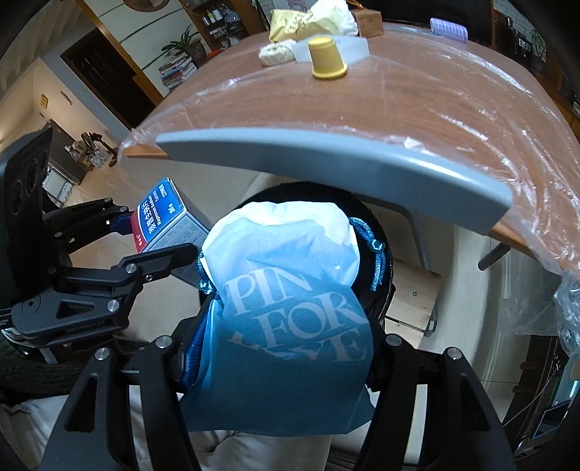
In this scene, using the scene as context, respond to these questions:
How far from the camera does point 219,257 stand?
10.4 cm

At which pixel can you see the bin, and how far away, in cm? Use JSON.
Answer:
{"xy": [366, 214], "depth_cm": 23.1}

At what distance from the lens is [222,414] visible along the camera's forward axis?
0.200ft

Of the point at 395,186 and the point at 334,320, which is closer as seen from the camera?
the point at 334,320

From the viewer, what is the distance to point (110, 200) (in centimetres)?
15.2

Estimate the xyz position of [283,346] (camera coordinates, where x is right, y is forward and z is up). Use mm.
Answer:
(1, 70, -35)

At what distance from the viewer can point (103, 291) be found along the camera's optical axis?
99 millimetres

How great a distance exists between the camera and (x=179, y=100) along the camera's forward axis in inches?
11.10

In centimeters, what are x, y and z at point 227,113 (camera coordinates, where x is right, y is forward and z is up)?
(-5.4, 19.8, 13.5)

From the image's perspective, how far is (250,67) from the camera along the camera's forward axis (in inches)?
9.85

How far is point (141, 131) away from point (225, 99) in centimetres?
15.9

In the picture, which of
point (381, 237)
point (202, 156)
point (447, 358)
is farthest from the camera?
point (381, 237)

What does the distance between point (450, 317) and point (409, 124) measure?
2.901 feet

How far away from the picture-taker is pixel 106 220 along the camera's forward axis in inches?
5.42

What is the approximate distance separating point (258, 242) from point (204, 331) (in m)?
0.05

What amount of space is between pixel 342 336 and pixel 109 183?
3250 millimetres

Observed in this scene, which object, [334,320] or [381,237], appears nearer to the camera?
[334,320]

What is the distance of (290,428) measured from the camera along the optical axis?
6.4 cm
